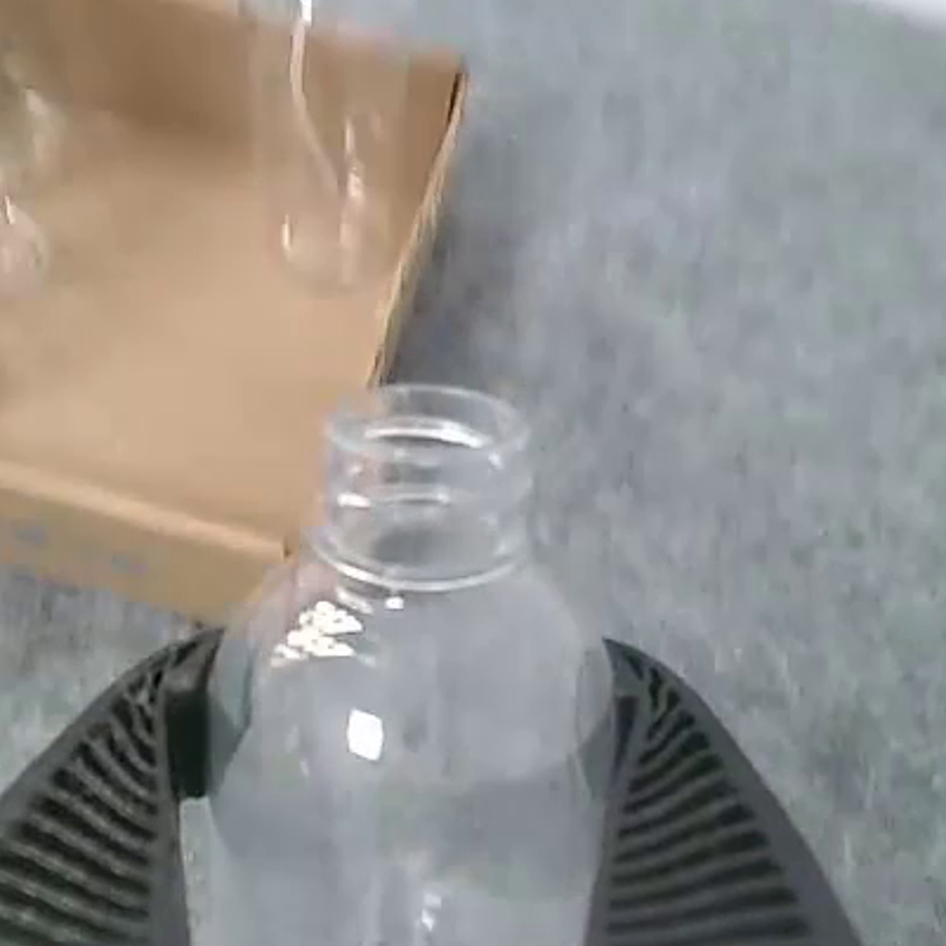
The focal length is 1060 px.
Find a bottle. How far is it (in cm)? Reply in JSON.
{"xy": [352, 760], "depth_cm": 11.2}
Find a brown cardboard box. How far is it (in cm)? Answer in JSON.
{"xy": [138, 458], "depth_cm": 28.8}
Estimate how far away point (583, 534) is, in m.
0.290
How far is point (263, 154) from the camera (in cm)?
32.2
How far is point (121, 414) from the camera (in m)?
0.295
